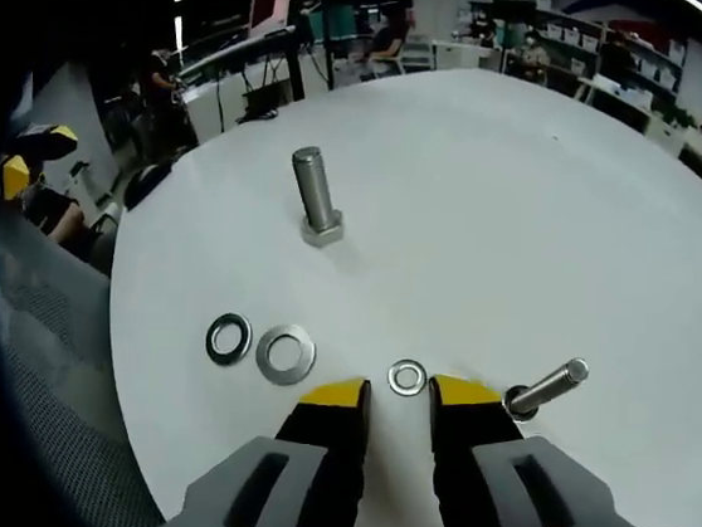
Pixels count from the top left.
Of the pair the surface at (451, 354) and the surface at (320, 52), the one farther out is the surface at (320, 52).
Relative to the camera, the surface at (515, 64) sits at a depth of 274.9 cm.
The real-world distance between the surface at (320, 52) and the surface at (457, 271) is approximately 224.1 cm.
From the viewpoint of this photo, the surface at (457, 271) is 16.1 cm away.
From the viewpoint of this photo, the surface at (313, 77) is 171.4 cm away.
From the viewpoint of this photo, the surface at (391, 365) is 13.0 cm away.
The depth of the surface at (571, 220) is 17.5 cm.
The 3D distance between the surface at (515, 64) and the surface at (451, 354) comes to 482.9 cm.
